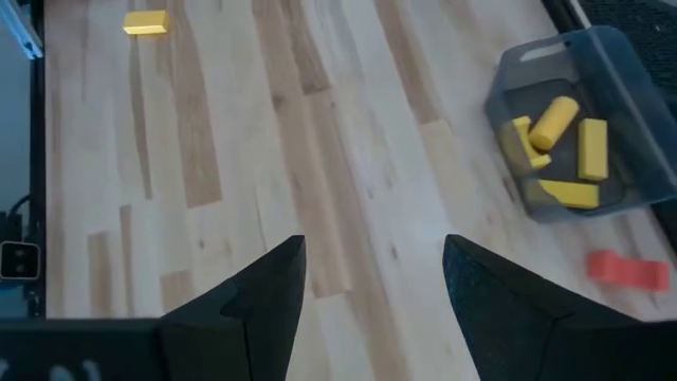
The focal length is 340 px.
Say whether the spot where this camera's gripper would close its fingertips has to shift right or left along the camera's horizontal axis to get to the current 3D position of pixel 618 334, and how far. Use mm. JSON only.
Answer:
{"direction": "right", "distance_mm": 26}

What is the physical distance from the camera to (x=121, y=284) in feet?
1.350

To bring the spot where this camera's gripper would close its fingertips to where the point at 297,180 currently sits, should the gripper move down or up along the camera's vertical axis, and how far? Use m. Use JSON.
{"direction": "up", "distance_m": 0.035}

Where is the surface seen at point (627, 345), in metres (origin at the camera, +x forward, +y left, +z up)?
(0.044, -0.037, -0.020)

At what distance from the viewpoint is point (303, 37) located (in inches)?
19.42

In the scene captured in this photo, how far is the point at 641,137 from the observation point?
0.376 meters

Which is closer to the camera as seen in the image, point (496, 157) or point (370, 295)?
point (370, 295)

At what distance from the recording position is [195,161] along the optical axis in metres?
0.450

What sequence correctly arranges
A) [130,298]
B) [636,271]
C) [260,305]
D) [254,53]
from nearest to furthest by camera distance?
[260,305] < [636,271] < [130,298] < [254,53]

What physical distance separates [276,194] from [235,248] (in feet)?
0.269

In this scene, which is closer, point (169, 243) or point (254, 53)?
point (169, 243)

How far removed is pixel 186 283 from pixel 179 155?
168mm

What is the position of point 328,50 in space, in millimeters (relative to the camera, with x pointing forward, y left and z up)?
(484, 22, 203)

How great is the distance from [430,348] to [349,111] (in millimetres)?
302

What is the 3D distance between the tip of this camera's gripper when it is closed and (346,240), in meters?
0.301

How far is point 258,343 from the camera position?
67 millimetres

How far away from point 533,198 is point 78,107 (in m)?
0.613

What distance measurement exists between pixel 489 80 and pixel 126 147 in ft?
1.633

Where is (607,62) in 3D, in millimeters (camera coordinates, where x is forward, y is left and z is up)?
(393, -306, 151)

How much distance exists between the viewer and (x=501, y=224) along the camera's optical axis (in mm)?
401

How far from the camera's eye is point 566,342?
55mm

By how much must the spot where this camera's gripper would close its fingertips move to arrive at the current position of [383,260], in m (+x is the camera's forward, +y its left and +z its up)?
(0.289, -0.035, -0.060)

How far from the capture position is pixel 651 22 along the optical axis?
0.452m

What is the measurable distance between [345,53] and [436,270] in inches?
12.45

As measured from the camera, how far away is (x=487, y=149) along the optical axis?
1.401ft

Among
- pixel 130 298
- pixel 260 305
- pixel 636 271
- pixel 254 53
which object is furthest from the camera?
pixel 254 53

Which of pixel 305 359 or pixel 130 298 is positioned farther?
pixel 130 298
